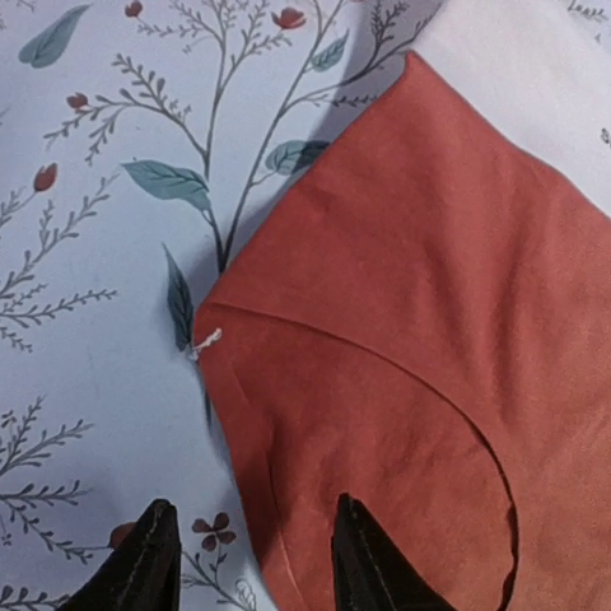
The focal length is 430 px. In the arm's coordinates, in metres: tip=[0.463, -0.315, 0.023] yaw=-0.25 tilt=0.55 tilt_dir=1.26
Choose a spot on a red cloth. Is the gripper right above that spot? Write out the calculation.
Red cloth: at (442, 349)
Spot straight below the gripper: (255, 493)
Offset right in the image ~ 0.054 m
Offset up in the image ~ 0.040 m
Image right, in the arm's axes = (cos(yaw), sin(yaw)) = (cos(-0.25), sin(-0.25)) = (0.969, -0.247)
Image up, in the arm's axes = (-sin(yaw), cos(yaw)) = (0.247, 0.969)
Move = offset right * image right + offset up * image up = 0.054 * (0.969, -0.247) + 0.040 * (0.247, 0.969) = (0.062, 0.025) m
New position = tip + move = (0.463, -0.315) + (0.062, 0.025) = (0.525, -0.290) m
Length of the move = sqrt(0.062**2 + 0.025**2) = 0.067 m
Lined up (within 0.02 m)? 0.067 >= 0.02, so no
